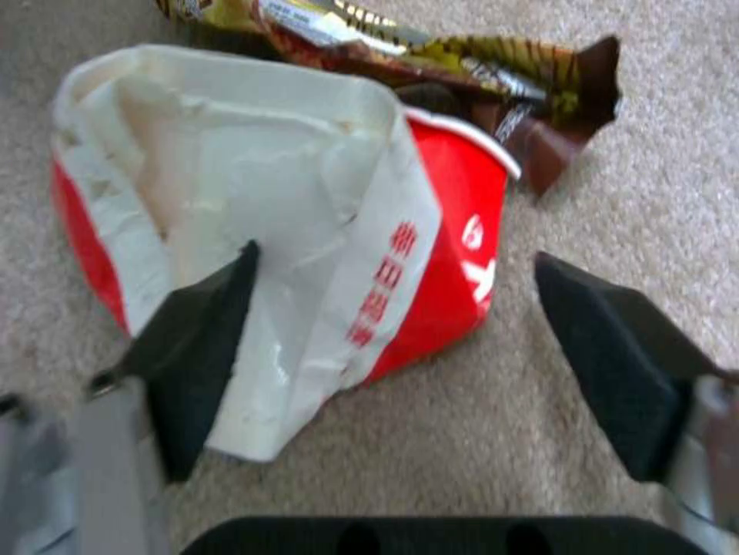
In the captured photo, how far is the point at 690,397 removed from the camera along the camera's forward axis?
77 millimetres

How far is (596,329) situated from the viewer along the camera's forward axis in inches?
3.86

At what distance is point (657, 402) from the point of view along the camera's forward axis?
81mm

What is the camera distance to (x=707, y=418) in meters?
0.073

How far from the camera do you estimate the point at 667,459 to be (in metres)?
0.082

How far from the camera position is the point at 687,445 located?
7.8cm

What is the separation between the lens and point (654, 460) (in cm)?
8.2

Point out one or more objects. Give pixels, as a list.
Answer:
- brown-and-yellow wrapper [462, 62]
- crushed red-and-white cup [277, 232]

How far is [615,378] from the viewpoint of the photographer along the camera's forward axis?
9.3 centimetres
